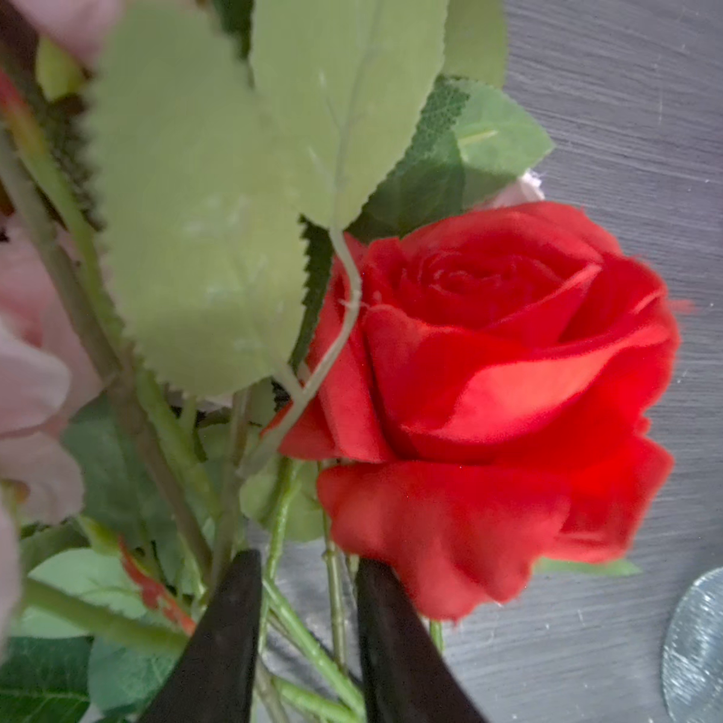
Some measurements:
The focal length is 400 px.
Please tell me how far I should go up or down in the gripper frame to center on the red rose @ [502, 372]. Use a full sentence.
In end-effector coordinates, the vertical delta from the gripper's pointing axis to the red rose @ [502, 372] is 0.052 meters up.
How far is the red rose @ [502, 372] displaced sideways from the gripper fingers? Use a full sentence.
To be in line with the red rose @ [502, 372], the fingertips should slide 0.035 meters right.
